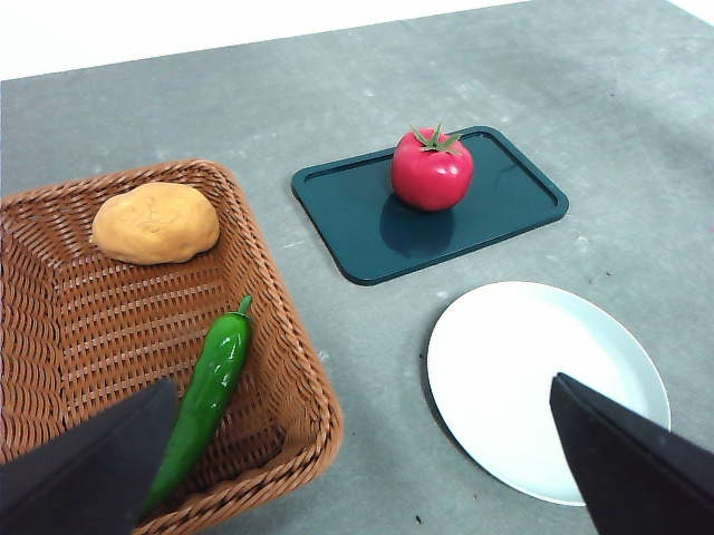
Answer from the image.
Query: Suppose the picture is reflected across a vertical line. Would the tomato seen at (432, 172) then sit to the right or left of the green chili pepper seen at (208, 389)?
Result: Left.
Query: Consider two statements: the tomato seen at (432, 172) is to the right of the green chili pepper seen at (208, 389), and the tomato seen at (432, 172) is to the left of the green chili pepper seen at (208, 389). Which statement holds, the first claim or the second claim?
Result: The first claim.
